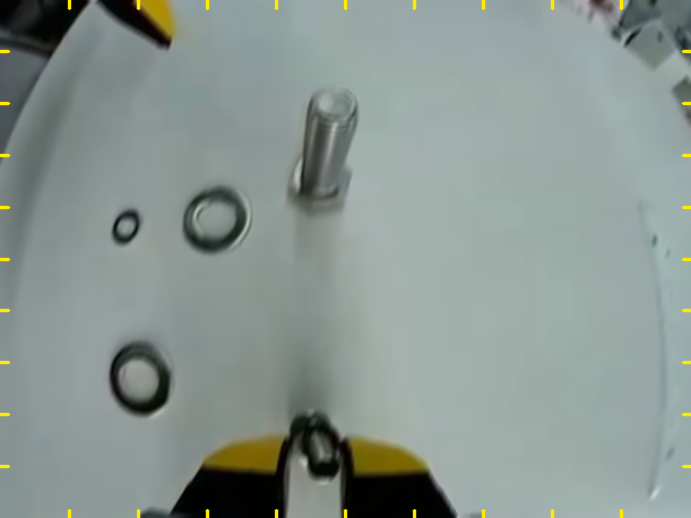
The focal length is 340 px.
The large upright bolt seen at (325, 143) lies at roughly 12cm from the camera.
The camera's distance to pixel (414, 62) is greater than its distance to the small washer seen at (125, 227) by 7cm.
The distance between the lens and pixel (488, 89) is 23cm.
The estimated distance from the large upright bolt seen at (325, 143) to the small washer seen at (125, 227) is 12cm.
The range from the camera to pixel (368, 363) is 15cm.
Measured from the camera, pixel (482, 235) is 18cm away.
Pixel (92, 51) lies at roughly 19cm from the camera.
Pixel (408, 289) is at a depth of 17cm.
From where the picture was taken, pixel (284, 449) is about 9cm away.
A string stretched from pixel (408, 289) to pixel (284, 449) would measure 10cm.
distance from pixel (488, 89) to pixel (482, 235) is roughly 13cm
